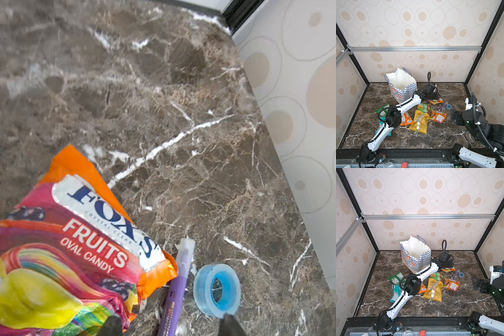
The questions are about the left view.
1. Would the gripper have to move left or right to meet the blue tape roll at <216, 291>?
Right.
2. How far forward of the tool tip is the blue tape roll at <216, 291>, along the tool axis in cm? No need to be exact. Don't use digits.
Eleven centimetres.
